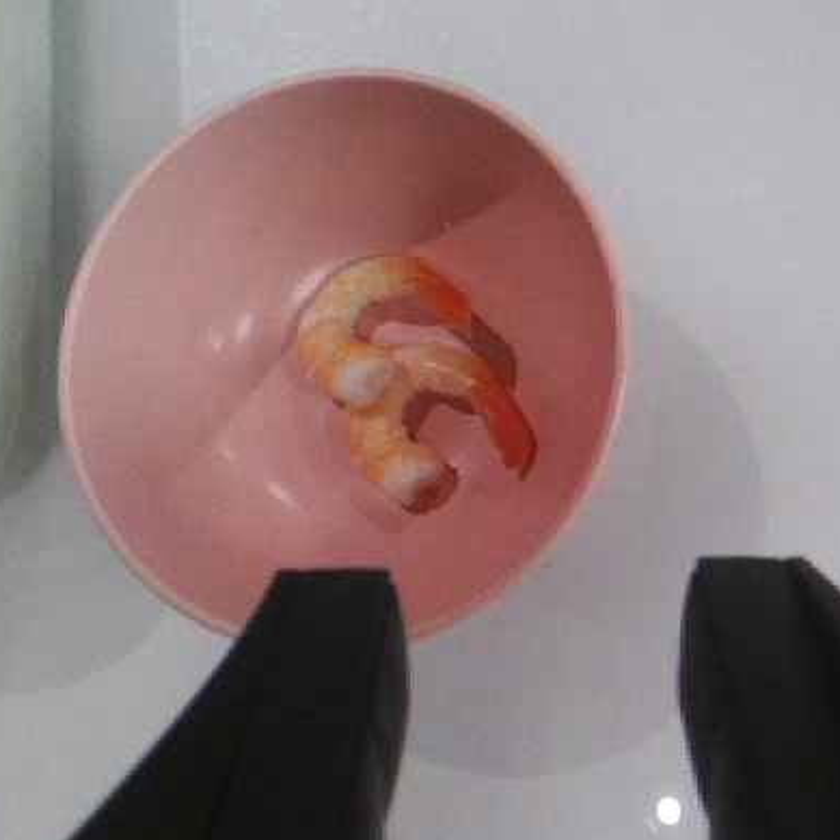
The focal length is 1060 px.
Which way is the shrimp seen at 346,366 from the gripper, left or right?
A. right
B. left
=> B.
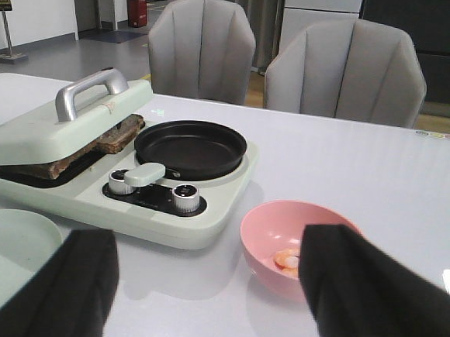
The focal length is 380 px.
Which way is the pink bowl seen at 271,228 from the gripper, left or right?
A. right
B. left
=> A.
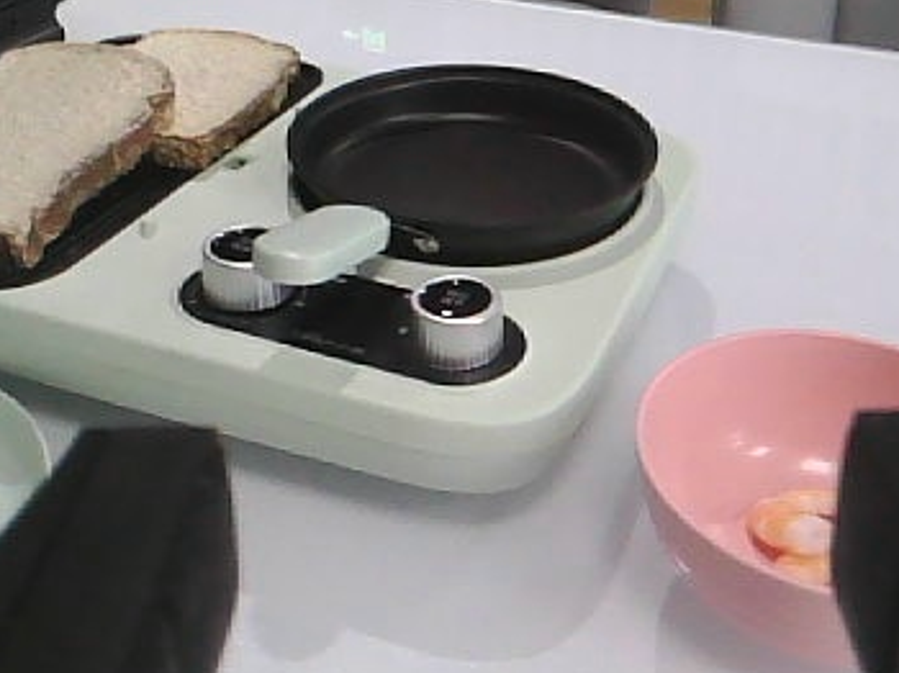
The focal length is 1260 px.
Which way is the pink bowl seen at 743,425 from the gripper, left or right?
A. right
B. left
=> A.
